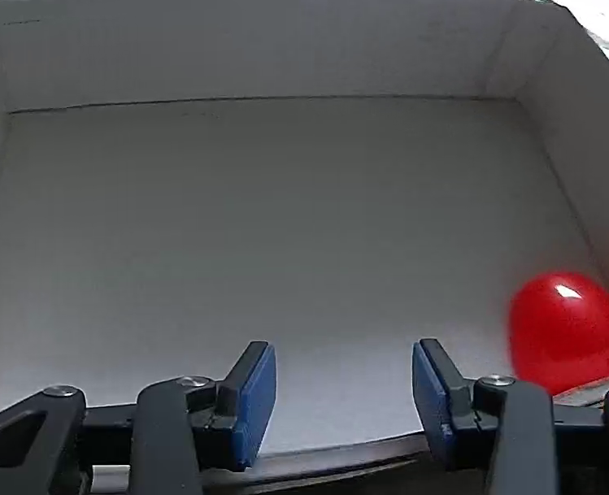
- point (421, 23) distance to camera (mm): 274
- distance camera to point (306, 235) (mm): 249
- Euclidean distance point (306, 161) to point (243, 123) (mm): 37
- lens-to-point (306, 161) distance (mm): 272
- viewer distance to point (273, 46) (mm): 271
